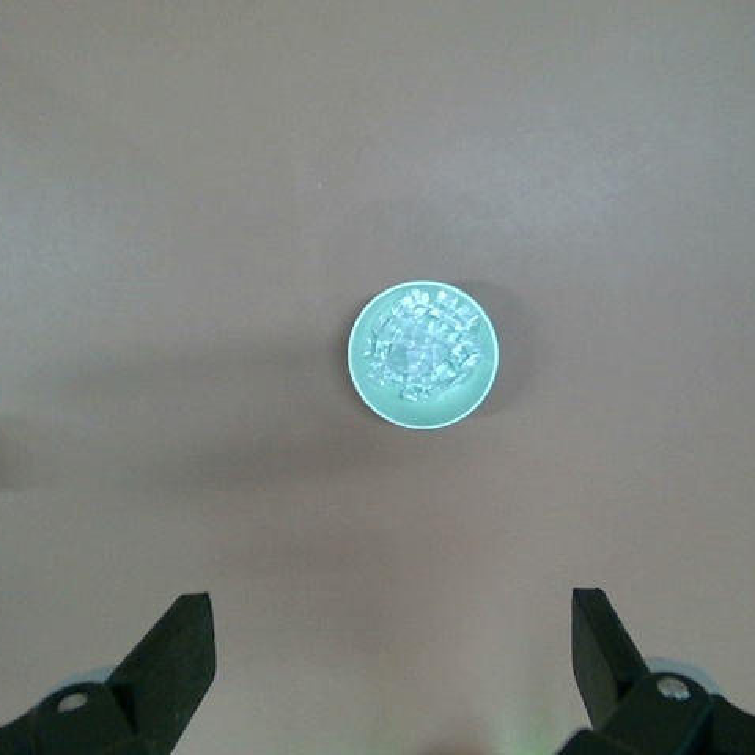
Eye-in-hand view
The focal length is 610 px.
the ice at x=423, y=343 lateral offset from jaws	Right 0.6 cm
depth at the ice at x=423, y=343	56.6 cm
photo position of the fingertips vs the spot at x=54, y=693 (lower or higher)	Higher
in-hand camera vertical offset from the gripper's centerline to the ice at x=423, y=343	Up 4.6 cm
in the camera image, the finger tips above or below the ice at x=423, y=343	Below
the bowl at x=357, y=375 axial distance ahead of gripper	40.2 cm
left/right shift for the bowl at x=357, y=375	Left 5.4 cm
